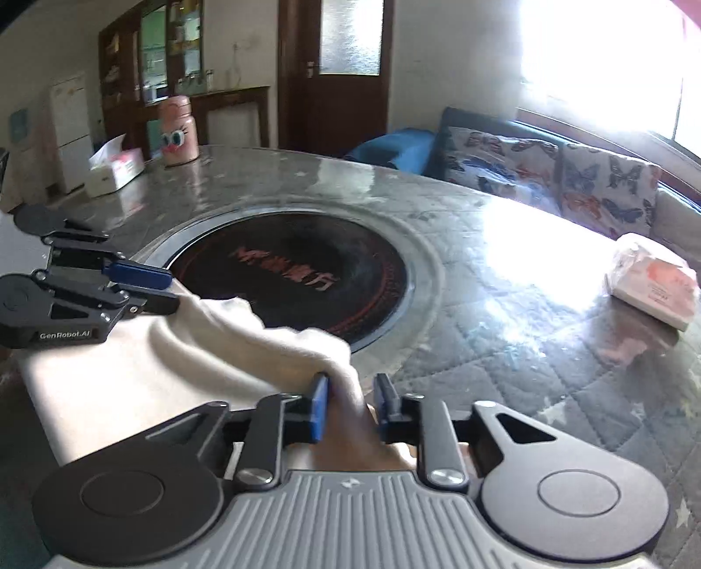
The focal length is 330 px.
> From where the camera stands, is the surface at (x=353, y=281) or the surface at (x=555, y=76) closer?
surface at (x=353, y=281)
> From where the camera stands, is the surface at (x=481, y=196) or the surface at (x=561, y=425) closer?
surface at (x=561, y=425)
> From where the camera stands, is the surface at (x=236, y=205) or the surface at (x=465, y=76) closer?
surface at (x=236, y=205)
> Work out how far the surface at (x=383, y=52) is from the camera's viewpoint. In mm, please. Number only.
1594
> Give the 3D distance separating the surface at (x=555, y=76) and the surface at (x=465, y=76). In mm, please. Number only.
956
